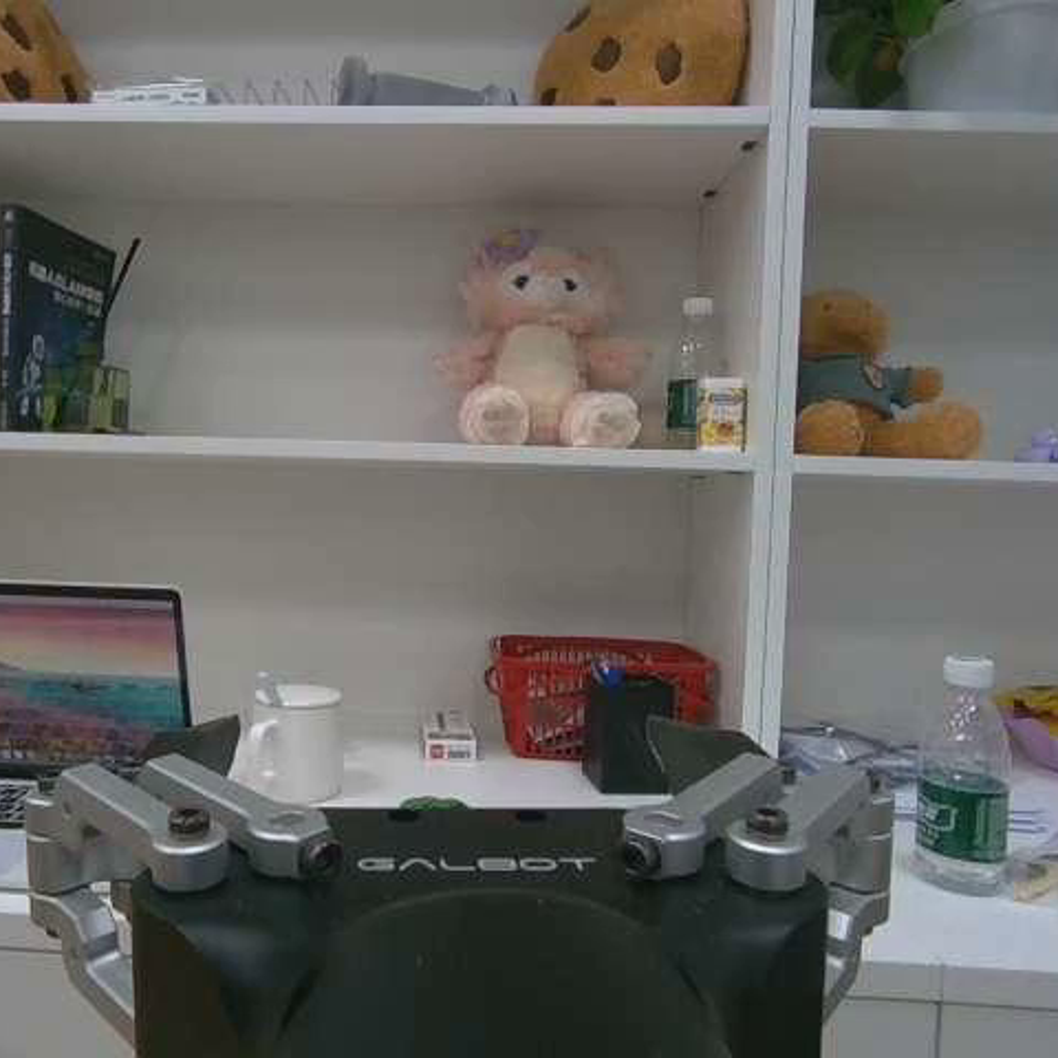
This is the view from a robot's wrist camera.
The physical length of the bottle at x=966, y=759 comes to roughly 17.7 cm.
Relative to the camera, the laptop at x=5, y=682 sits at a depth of 78.0 cm.
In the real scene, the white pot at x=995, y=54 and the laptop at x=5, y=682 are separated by 114.8 cm, point to point.
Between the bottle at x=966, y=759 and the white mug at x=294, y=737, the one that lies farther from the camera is the white mug.
